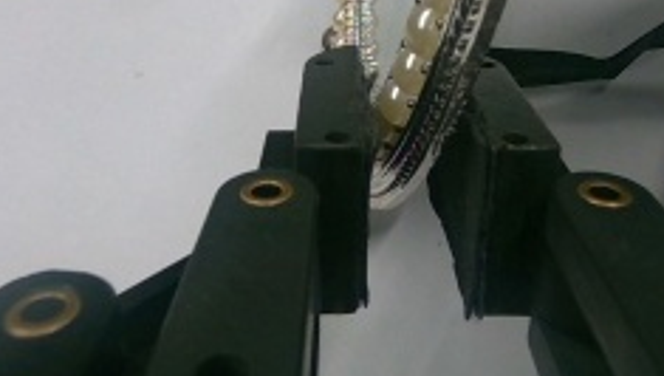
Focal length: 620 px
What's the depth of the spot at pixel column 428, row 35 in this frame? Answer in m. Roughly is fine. 0.08 m
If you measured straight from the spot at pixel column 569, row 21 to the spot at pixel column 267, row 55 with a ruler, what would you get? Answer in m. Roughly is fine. 0.09 m
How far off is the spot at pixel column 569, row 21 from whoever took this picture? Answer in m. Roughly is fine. 0.17 m
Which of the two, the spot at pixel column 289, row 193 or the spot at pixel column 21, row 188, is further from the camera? the spot at pixel column 21, row 188
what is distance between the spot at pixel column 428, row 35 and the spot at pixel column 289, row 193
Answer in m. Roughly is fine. 0.03 m
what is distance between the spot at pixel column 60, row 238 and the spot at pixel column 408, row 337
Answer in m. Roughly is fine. 0.10 m
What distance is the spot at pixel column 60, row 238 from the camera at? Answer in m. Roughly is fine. 0.18 m
